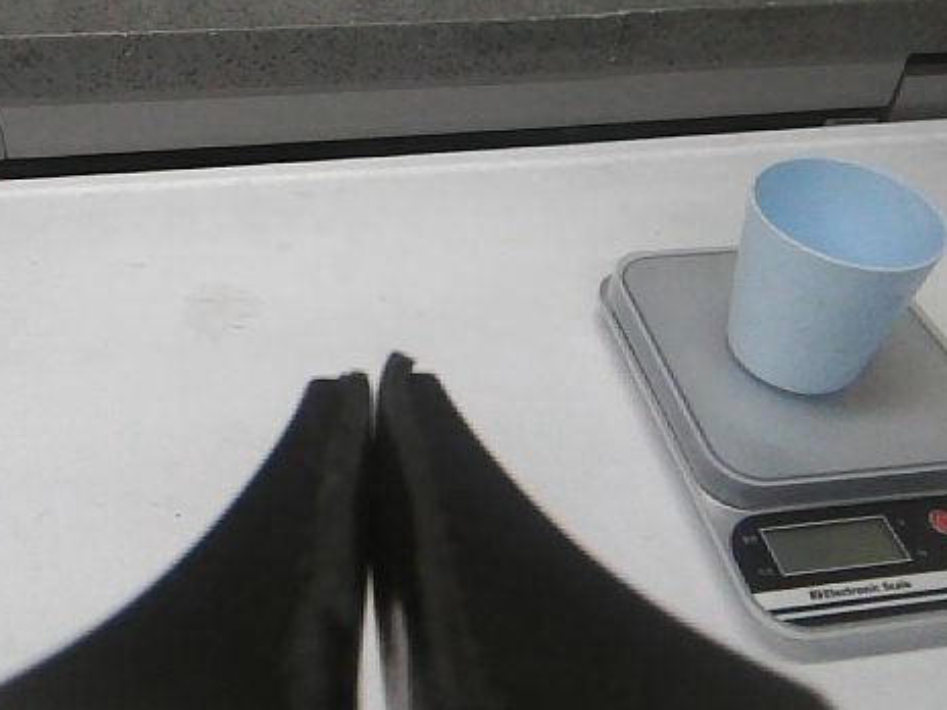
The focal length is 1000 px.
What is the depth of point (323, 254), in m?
0.561
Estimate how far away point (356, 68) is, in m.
0.592
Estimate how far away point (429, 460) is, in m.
0.096
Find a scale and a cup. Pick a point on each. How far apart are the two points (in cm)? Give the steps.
Scale: at (862, 509), depth: about 41.0 cm
Cup: at (843, 239), depth: about 43.9 cm
Offset across the image: about 10.9 cm
Depth offset = 43.9 - 41.0 = 2.9 cm
Straight-line distance = sqrt(offset across the image^2 + depth offset^2) = sqrt(10.9^2 + 2.9^2) = 11.3 cm
